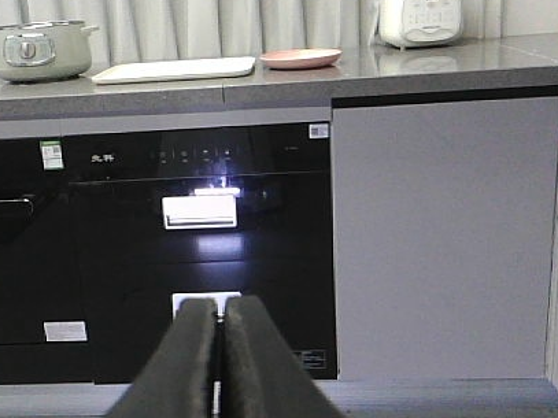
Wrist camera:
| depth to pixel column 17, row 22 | 7 ft |
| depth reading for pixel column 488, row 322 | 5 ft |
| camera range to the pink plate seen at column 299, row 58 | 6 ft |
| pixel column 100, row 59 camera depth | 7 ft |
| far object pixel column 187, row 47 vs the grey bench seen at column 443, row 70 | Pixel column 187, row 47 |
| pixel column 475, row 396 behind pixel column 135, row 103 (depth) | 1 ft |
